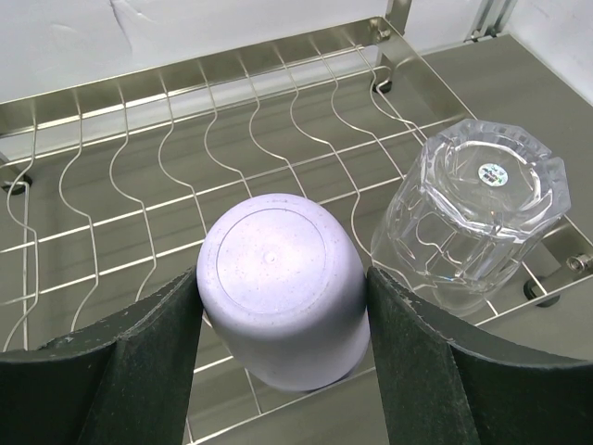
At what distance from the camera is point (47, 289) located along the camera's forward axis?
0.926 ft

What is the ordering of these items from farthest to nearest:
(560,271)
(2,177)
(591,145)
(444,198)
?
(591,145), (2,177), (560,271), (444,198)

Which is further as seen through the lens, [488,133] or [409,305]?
[488,133]

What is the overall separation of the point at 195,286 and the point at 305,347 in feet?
0.146

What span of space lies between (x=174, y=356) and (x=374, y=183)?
26.6 centimetres

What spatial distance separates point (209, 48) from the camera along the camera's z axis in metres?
0.409

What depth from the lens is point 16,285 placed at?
0.943 ft

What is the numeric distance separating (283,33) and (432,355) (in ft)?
1.409

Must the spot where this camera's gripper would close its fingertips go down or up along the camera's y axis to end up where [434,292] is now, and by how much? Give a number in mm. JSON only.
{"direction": "down", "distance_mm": 19}

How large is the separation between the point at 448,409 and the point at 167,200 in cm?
30.1

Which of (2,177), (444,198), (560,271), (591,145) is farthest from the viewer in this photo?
(591,145)

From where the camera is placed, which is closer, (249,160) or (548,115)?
(249,160)

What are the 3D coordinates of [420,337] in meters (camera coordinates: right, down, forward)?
(0.031, 0.028, 0.090)

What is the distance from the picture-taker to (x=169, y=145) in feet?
1.194

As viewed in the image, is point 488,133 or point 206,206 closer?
point 488,133

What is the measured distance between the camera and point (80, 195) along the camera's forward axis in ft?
1.090

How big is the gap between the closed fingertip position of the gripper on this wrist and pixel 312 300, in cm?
3.4

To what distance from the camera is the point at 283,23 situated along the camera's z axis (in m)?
0.416

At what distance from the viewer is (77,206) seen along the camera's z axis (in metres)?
0.326

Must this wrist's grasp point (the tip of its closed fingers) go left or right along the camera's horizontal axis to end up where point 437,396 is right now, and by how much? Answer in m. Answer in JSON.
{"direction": "right", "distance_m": 0.035}

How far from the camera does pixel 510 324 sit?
0.885ft

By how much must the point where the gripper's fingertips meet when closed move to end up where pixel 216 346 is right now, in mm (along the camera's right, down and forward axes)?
(-54, 67, 112)

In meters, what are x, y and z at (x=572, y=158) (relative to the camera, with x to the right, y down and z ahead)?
(0.273, -0.067, 0.355)

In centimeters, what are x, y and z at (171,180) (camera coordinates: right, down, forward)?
(-11.7, -4.2, 34.1)

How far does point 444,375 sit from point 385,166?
0.956 ft

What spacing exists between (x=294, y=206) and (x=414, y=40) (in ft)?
1.552

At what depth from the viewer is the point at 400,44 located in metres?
0.330
